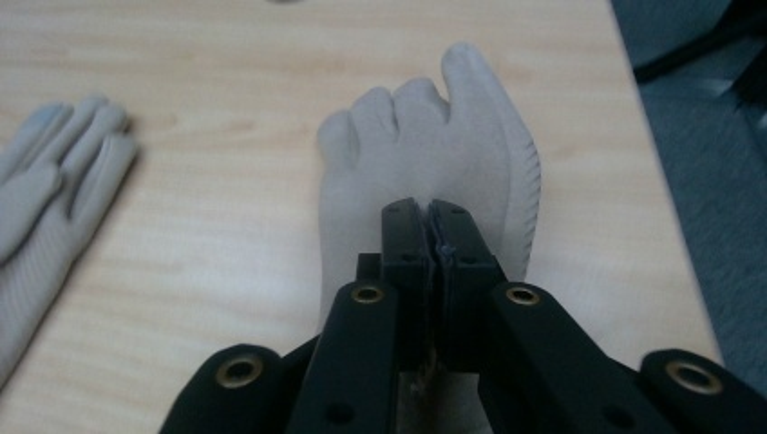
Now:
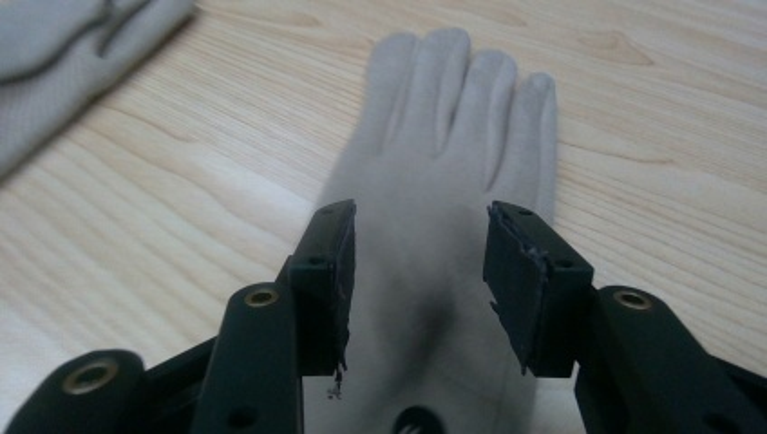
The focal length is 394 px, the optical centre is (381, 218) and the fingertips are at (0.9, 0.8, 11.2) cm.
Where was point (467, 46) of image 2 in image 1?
[387, 92]
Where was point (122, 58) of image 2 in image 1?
[90, 212]
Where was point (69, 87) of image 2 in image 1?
[52, 257]
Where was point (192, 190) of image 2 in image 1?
[202, 309]
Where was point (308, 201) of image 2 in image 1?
[308, 282]
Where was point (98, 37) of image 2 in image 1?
[63, 202]
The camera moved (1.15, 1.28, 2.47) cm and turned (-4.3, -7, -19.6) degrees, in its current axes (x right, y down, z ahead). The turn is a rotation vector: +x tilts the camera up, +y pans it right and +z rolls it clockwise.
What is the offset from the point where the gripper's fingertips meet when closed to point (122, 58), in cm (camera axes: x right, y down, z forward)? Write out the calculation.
Match in image 1: (90, 212)
Lens distortion: small
Without the rotation = (90, 212) rotated by (4.3, 7, 19.6) degrees = (177, 101)
Shift in x = 177 − 122 = 55 px
Pixels from centre = 177 − 381 = -204 px
Depth = (focal length × move right − pixels from centre × move ahead) ÷ shift = (394 × 1.15 − (-204) × 2.47) ÷ 55 = (453.1 − (-503.88)) ÷ 55 = 956.98 ÷ 55 = 17.4 cm
Right of the camera ≈ -11.6 cm
Down from the camera ≈ -7.1 cm
From the fingertips = (right, down, depth) − fingertips = (-11.6, -7.1, 17.4) − (0.9, 0.8, 11.2) = (-12.5, -7.9, 6.2) cm
Between the fingers? no
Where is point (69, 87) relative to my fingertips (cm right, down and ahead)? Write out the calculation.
Match in image 1: (52, 257)
Lens distortion: small
Without the rotation = (52, 257) rotated by (4.3, 7, 19.6) degrees = (134, 130)
Shift in x = 134 − 69 = 65 px
Pixels from centre = 134 − 381 = -247 px
Depth = (focal length × move right − pixels from centre × move ahead) ÷ shift = (394 × 1.15 − (-247) × 2.47) ÷ 65 = (453.1 − (-610.09)) ÷ 65 = 1063.19 ÷ 65 = 16.4 cm
Right of the camera ≈ -13.2 cm
Down from the camera ≈ -5.5 cm
From the fingertips = (right, down, depth) − fingertips = (-13.2, -5.5, 16.4) − (0.9, 0.8, 11.2) = (-14.1, -6.3, 5.2) cm
Between the fingers? no
